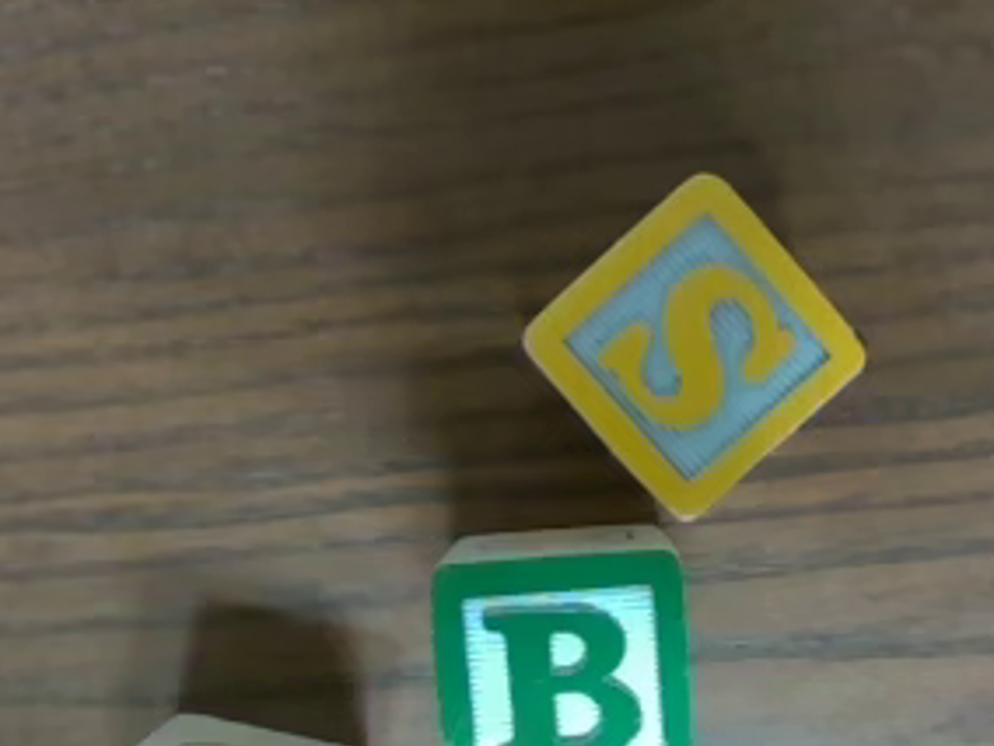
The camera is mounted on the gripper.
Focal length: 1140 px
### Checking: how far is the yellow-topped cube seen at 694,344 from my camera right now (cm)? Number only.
13.0

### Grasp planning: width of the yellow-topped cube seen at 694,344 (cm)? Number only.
2.9

